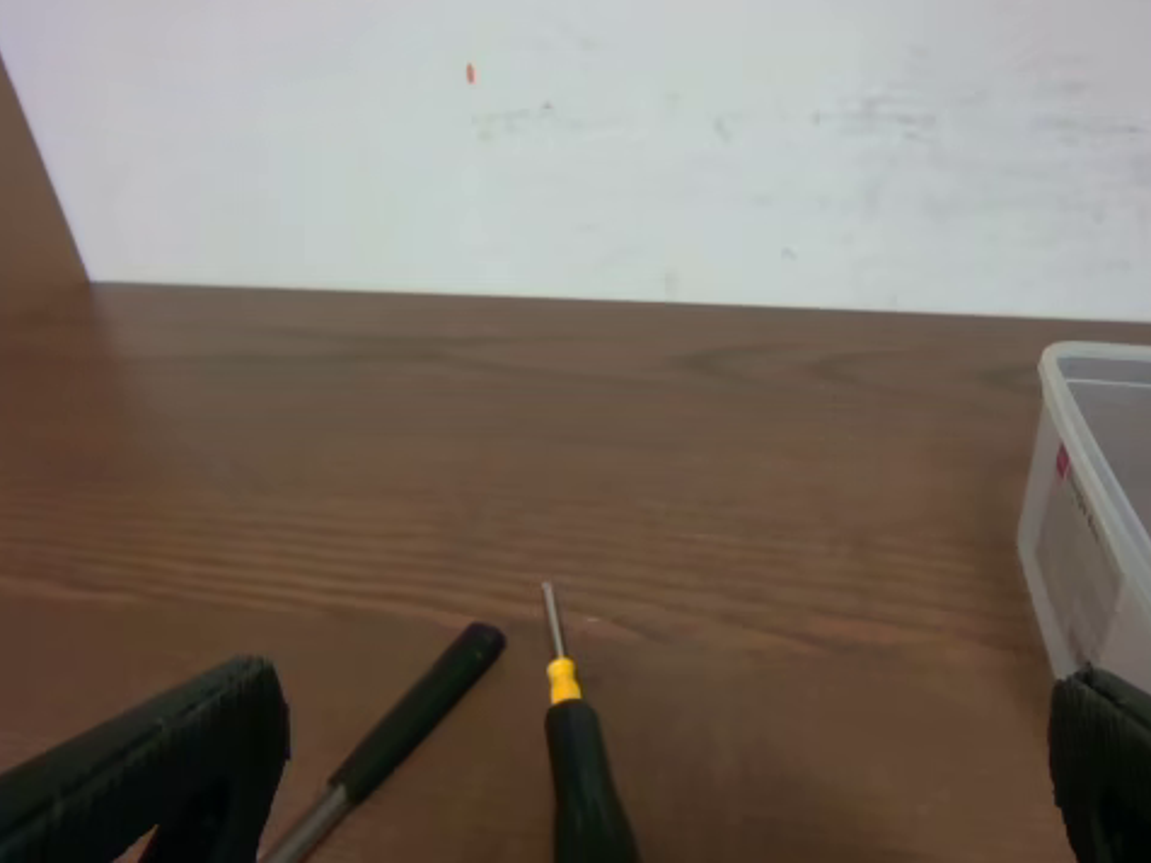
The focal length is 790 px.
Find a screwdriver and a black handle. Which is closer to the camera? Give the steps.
Screwdriver: at (581, 825), depth ≈ 24.2 cm
Black handle: at (475, 649), depth ≈ 30.7 cm
Depths: 24.2 < 30.7
Closer to the camera: screwdriver
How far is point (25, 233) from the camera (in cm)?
59.2
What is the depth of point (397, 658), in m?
0.313
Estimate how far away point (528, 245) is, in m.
0.593
